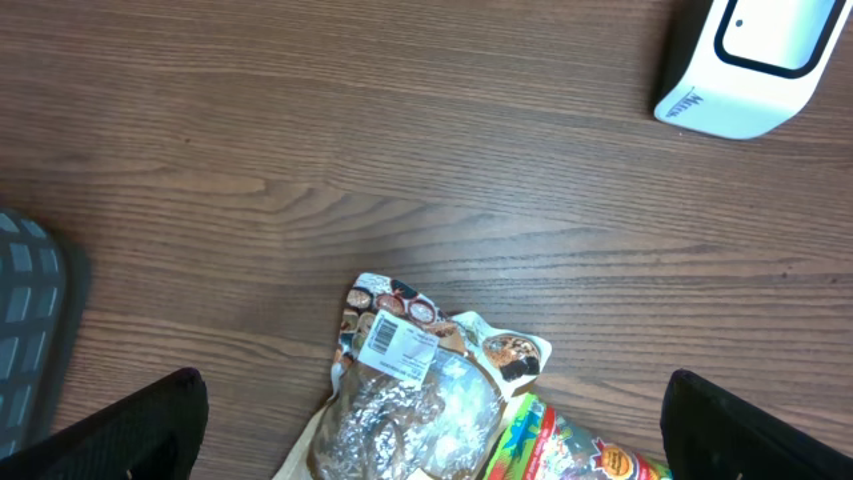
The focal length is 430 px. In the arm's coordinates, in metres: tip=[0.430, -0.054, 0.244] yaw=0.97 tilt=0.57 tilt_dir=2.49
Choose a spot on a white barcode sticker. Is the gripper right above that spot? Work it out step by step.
White barcode sticker: at (397, 351)
Spot straight below the gripper: (418, 321)
Error right in the picture ≈ -0.014 m
Error up in the picture ≈ -0.020 m
Picture right, in the arm's axes = (cos(yaw), sin(yaw)) = (cos(0.97), sin(0.97)) = (0.565, 0.825)
Picture up, in the arm's axes = (-sin(yaw), cos(yaw)) = (-0.825, 0.565)
Move = error right × picture right + error up × picture up = -0.014 × (0.565, 0.825) + (-0.020) × (-0.825, 0.565) = (0.009, -0.023) m
New position = tip + move = (0.430, -0.054) + (0.009, -0.023) = (0.439, -0.077) m
Length of the move = √(0.009² + (-0.023)²) = 0.025 m
Lined up (within 0.02 m)? 0.025 ≥ 0.02, so no
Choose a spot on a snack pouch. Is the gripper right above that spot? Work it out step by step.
Snack pouch: at (433, 372)
Spot straight below the gripper: (418, 321)
Error right in the picture ≈ 0.012 m
Error up in the picture ≈ -0.035 m
Picture right, in the arm's axes = (cos(yaw), sin(yaw)) = (cos(0.97), sin(0.97)) = (0.565, 0.825)
Picture up, in the arm's axes = (-sin(yaw), cos(yaw)) = (-0.825, 0.565)
Move = error right × picture right + error up × picture up = 0.012 × (0.565, 0.825) + (-0.035) × (-0.825, 0.565) = (0.036, -0.010) m
New position = tip + move = (0.430, -0.054) + (0.036, -0.010) = (0.466, -0.064) m
Length of the move = √(0.036² + (-0.010)²) = 0.037 m
Lined up (within 0.02 m)? 0.037 ≥ 0.02, so no
